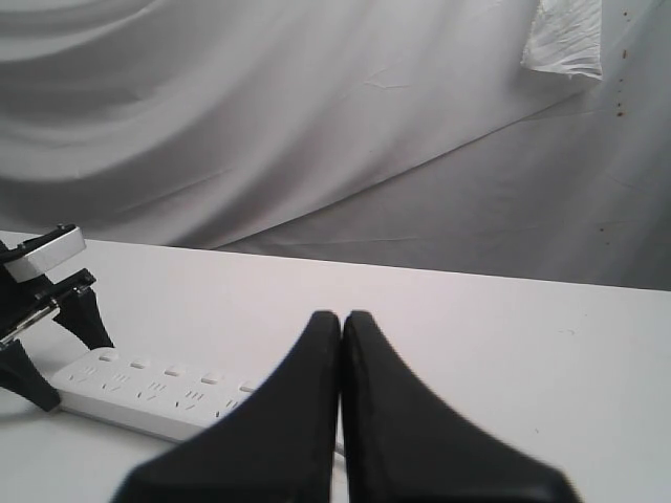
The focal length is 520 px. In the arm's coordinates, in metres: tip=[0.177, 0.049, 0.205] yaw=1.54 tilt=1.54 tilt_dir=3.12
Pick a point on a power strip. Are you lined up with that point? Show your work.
Power strip: pixel (126, 393)
Going straight down, the gripper lands: below the picture
Offset right in the picture ~ -0.203 m
Offset up in the picture ~ 0.278 m
Picture right, in the arm's axes = (cos(yaw), sin(yaw)) = (cos(1.54), sin(1.54)) = (0.031, 1.000)
Picture up, in the arm's axes = (-sin(yaw), cos(yaw)) = (-1.000, 0.031)
Move = offset right * picture right + offset up * picture up = -0.203 * (0.031, 1.000) + 0.278 * (-1.000, 0.031) = (-0.284, -0.194) m
New position = tip + move = (0.177, 0.049) + (-0.284, -0.194) = (-0.107, -0.145) m
Length of the move = sqrt((-0.284)**2 + (-0.194)**2) = 0.344 m
Lined up (within 0.02 m)? 0.344 >= 0.02, so no
